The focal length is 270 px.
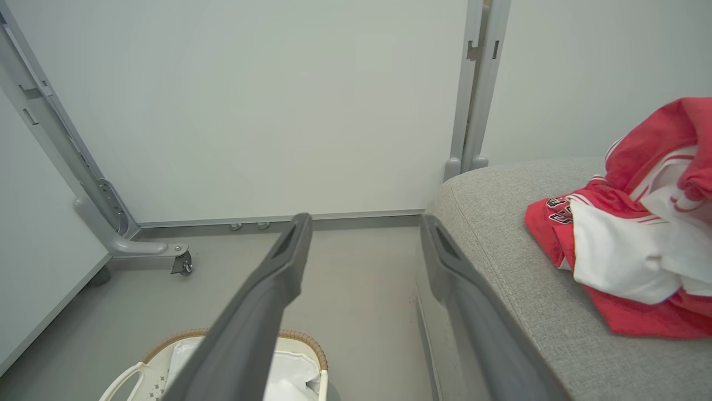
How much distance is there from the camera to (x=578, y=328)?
214 mm

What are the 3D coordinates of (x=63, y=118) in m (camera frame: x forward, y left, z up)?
(0.686, 0.780, 0.268)

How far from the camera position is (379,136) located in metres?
0.714

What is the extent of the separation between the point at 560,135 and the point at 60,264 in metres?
1.306

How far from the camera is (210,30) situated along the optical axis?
579 mm

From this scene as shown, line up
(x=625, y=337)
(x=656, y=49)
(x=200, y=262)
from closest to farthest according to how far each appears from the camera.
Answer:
(x=625, y=337)
(x=656, y=49)
(x=200, y=262)

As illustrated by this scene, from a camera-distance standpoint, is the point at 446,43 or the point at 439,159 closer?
the point at 446,43

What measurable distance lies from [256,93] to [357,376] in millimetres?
673

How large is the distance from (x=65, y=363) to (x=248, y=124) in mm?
722

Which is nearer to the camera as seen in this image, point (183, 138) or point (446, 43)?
point (446, 43)

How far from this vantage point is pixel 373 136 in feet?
2.344

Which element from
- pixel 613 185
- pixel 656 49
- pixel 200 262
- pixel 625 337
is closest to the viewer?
pixel 625 337

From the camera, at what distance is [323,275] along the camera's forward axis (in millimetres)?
767

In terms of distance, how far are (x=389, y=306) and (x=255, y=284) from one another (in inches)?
24.65

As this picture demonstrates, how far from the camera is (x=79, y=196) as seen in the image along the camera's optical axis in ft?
2.285

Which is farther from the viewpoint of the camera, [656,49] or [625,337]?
[656,49]

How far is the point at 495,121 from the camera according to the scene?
2.249 ft

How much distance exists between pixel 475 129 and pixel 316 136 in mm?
408

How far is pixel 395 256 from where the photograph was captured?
80.6cm

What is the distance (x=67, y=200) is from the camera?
663mm

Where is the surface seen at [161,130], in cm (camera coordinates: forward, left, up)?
(71.7, 51.9, 23.8)

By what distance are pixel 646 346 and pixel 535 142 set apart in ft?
2.161

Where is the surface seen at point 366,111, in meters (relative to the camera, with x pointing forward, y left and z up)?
(0.679, -0.024, 0.268)
